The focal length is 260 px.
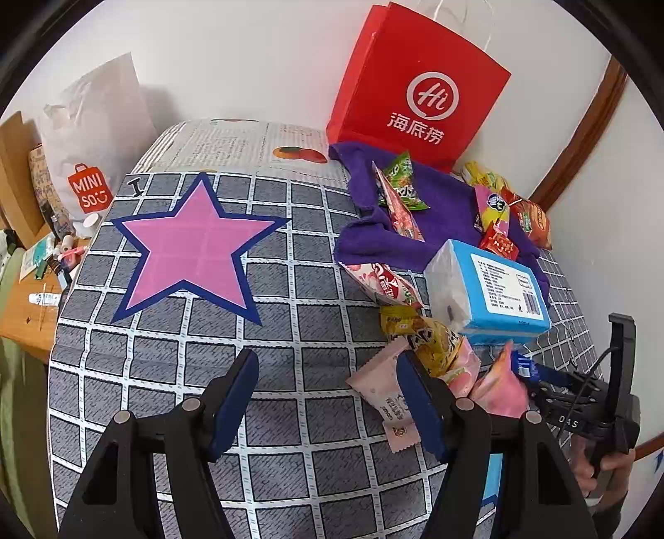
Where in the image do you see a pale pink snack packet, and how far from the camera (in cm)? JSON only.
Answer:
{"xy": [388, 398], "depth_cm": 16.5}

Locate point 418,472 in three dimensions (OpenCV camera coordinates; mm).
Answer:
(69, 140, 148)

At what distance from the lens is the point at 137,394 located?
0.417 ft

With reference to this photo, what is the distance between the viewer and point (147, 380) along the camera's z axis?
13.5cm

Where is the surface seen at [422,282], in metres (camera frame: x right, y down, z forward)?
(0.102, -0.006, 0.262)

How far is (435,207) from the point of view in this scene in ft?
1.182

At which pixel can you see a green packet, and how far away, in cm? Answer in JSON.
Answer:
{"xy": [400, 178], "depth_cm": 29.6}

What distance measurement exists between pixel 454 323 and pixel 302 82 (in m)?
0.441

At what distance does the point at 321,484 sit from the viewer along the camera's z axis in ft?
0.435

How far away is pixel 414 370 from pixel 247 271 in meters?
0.163

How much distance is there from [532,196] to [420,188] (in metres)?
0.576

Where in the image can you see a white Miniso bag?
(91, 145)

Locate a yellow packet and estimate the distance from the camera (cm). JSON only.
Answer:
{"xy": [427, 336], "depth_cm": 16.2}

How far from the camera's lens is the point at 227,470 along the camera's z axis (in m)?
0.122

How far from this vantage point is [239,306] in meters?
0.192

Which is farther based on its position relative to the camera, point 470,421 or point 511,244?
point 511,244

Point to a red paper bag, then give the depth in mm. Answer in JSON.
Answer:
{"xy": [418, 86], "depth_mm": 260}

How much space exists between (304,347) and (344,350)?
32 millimetres

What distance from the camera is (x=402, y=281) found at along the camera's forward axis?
0.233m

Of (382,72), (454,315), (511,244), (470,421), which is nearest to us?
(470,421)

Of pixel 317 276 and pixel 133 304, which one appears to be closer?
pixel 133 304

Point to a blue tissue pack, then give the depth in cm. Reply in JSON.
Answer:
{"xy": [493, 290], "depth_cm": 20.3}

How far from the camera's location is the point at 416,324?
163 millimetres
